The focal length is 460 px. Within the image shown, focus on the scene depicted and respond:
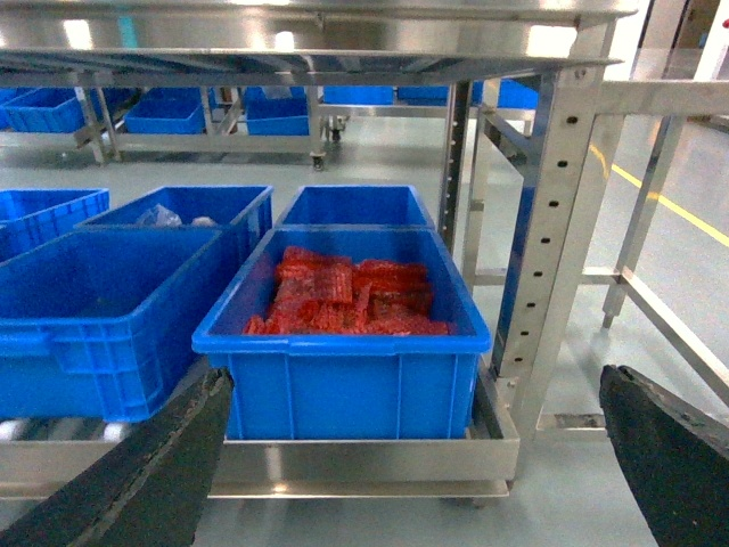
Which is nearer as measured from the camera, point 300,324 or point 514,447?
point 514,447

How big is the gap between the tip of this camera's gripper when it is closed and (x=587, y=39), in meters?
0.41

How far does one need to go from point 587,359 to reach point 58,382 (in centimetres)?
124.8

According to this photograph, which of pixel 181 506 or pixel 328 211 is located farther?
pixel 328 211

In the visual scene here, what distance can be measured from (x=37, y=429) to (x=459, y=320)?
24.56 inches

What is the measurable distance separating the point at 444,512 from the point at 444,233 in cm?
69.6

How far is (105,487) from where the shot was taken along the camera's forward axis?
6.6cm

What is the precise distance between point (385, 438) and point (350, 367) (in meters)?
0.12

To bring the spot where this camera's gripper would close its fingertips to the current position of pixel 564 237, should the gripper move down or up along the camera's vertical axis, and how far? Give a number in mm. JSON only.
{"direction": "up", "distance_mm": 82}

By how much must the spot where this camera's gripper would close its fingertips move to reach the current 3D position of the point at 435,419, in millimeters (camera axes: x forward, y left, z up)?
(488, -72, -152)

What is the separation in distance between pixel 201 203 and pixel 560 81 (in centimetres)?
116.6

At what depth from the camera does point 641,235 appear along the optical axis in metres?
1.28

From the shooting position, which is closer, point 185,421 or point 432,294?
point 185,421

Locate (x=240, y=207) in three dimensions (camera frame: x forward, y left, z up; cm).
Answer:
(140.0, 40.4, 23.3)

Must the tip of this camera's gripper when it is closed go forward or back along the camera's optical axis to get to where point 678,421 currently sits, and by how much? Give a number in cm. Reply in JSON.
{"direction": "back", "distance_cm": 2.1}

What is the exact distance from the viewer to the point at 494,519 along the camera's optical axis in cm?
86.7

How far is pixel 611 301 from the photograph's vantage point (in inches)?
55.68

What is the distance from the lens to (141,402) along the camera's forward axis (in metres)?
0.63

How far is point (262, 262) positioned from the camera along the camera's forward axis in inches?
32.21

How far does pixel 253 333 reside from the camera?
671mm

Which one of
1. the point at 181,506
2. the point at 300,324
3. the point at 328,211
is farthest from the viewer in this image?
the point at 328,211

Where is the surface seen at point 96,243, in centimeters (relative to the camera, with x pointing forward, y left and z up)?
(95.1, 57.8, 8.6)

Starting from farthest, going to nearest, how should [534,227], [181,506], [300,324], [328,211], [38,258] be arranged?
[328,211] → [38,258] → [300,324] → [534,227] → [181,506]

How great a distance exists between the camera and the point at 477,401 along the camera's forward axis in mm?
701

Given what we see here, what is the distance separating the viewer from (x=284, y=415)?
576 mm

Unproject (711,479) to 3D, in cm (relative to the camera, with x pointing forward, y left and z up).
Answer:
(7.2, -5.4, -3.1)

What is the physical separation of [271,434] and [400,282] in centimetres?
40.2
